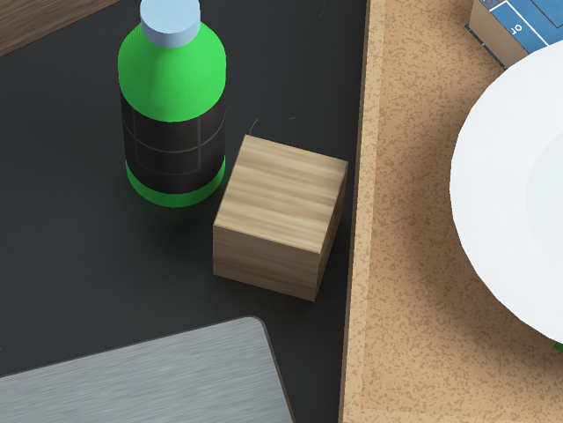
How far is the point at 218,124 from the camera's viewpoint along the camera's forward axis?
3.334 ft

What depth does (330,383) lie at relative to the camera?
101.7 centimetres

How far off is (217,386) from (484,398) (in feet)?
0.470

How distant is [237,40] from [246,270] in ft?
0.533

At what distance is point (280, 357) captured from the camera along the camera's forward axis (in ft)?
3.358

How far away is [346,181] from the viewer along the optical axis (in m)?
1.036

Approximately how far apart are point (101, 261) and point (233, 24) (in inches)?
6.92

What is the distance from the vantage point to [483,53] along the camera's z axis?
112.0 centimetres

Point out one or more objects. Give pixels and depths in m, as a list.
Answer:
- cube [279, 218]: 0.998 m

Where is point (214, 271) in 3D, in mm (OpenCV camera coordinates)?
(-37, 33, 1043)

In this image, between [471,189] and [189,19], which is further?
[471,189]

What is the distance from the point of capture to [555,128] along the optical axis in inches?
41.26

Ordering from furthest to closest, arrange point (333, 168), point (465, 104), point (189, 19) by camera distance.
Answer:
1. point (465, 104)
2. point (333, 168)
3. point (189, 19)

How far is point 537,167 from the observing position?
40.92 inches

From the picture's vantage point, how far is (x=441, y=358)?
1.023 metres

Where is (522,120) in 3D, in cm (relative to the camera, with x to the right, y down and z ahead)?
(13.4, -5.0, 104.4)

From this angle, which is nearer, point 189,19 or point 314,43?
point 189,19

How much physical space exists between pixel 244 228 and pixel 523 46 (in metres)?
0.208
